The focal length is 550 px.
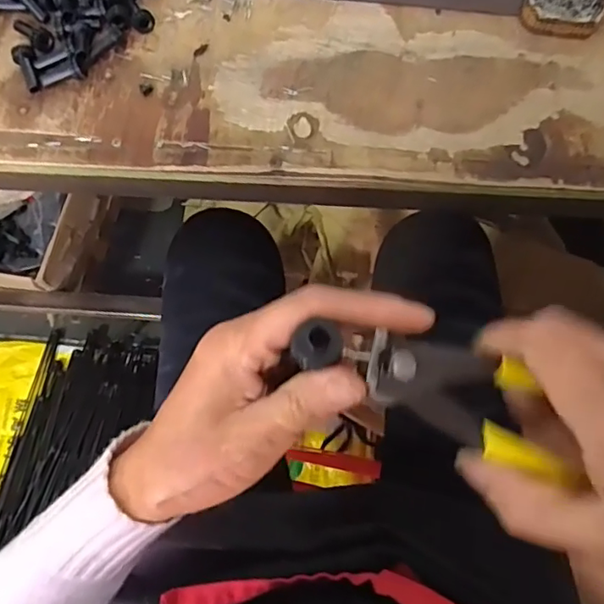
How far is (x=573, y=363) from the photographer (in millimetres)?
212

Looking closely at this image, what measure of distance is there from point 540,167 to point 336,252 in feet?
2.230

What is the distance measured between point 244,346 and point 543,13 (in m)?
0.367

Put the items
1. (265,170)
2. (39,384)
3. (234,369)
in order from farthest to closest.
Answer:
(39,384) > (265,170) > (234,369)

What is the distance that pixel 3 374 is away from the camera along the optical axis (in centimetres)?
109.2

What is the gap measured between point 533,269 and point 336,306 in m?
0.930

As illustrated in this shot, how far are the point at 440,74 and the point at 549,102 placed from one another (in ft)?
0.280

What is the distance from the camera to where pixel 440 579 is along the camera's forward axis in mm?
454

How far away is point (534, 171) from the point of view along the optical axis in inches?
15.91

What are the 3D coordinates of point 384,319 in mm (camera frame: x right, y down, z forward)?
(32, 7, 217)

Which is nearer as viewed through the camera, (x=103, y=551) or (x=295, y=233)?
(x=103, y=551)

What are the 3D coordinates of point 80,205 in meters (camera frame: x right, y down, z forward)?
(-0.404, -0.177, 0.981)

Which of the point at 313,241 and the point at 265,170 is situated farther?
the point at 313,241

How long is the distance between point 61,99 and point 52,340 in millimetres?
785

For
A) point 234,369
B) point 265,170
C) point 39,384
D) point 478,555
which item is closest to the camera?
point 234,369

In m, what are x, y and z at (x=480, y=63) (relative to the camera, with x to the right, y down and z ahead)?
(0.141, -0.189, 0.427)

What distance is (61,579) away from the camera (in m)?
0.262

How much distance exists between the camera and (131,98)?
43.0 cm

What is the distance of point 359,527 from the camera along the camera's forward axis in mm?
467

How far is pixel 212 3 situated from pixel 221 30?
28 millimetres

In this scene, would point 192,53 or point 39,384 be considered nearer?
point 192,53

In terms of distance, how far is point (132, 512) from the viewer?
0.795ft

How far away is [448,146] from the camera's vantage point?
41.0 centimetres
